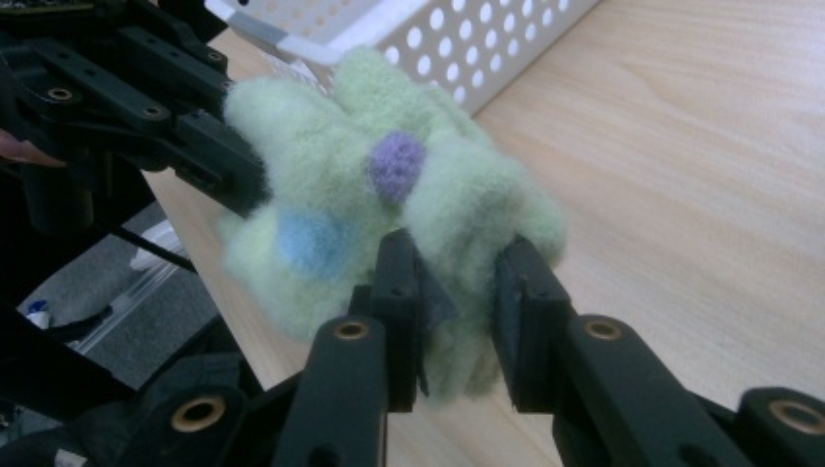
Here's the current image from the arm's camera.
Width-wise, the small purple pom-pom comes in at 1.2 cm.
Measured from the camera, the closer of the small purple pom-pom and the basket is the small purple pom-pom.
